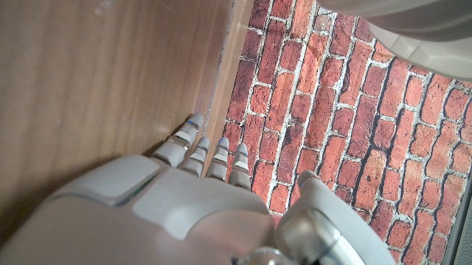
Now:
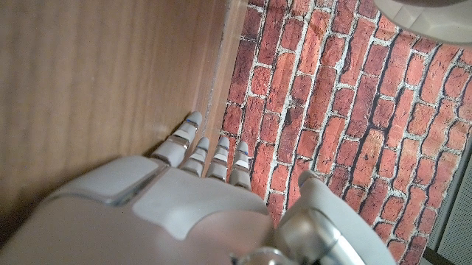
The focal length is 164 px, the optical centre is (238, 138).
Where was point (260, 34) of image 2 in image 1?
[260, 55]
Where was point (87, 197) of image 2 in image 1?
on the gripper
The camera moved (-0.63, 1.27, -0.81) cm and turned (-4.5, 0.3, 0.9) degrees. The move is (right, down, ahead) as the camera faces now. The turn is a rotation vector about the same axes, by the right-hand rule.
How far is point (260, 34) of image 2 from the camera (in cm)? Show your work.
In image 1: (260, 55)
Lens distortion: small, but non-square pixels can throw off triangulation
Depth by eye ≈ 53.0 cm
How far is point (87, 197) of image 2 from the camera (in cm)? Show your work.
In image 1: it moves with the camera, so can't triangulate
Depth by eye ≈ 5.0 cm
